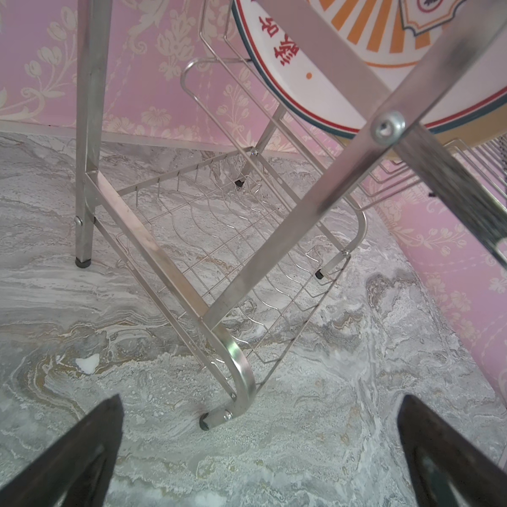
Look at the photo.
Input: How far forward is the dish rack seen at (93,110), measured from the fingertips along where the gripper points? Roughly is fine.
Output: around 156 millimeters
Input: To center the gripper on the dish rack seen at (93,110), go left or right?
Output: left
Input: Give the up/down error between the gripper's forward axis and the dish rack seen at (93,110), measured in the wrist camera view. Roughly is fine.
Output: up 79 millimeters
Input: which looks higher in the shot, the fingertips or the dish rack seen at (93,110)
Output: the dish rack seen at (93,110)
